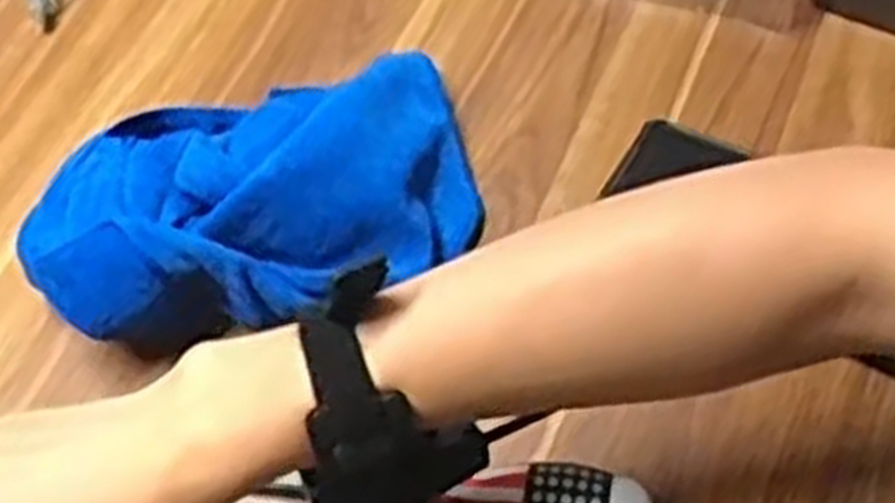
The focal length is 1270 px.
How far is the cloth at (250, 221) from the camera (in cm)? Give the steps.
Opposite edges: (21, 271), (465, 150)
Actual span ≈ 22.4 cm
Span in pixels = √((465 - 21)² + (271 - 150)²) = 460 px
Distance = focal length × actual span / span in pixels = 1270 × 22.4 / 460 = 61.8 cm
